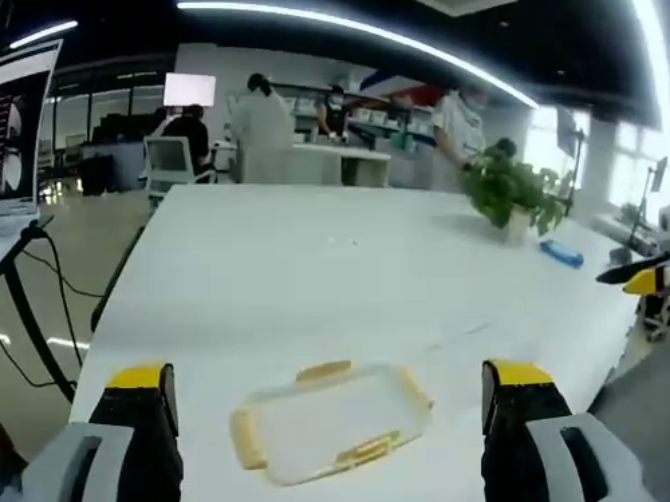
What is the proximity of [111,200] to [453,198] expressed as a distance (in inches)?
175.07

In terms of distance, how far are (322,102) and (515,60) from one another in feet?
11.692

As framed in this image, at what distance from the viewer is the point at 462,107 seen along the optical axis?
62.68 inches

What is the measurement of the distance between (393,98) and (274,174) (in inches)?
177.23

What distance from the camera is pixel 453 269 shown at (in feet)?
1.968

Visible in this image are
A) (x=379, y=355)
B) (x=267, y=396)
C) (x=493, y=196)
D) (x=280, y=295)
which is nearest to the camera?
(x=267, y=396)

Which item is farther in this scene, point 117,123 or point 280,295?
point 117,123

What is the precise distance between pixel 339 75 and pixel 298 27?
1.333 meters

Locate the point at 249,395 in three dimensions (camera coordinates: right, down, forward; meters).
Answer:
(-0.088, 0.153, 0.262)

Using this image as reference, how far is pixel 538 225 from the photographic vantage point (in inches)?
32.17

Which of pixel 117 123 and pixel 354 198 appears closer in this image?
pixel 354 198

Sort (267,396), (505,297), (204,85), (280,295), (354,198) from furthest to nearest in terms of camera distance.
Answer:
(204,85)
(354,198)
(505,297)
(280,295)
(267,396)

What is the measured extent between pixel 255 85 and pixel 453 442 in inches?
102.89

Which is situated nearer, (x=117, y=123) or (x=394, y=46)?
(x=117, y=123)

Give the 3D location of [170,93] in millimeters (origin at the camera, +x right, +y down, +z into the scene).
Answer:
(-1613, -1527, 2123)

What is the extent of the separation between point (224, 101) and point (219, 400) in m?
5.113

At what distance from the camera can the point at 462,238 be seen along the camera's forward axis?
0.800 metres

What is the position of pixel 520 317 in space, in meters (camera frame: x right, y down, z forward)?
(0.344, 0.130, 0.437)

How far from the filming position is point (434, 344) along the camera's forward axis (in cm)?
36.8

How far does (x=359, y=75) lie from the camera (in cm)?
479.3

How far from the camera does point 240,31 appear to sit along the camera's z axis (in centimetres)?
355.1

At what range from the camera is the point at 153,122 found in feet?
12.320

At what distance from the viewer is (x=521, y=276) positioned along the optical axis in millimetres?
599
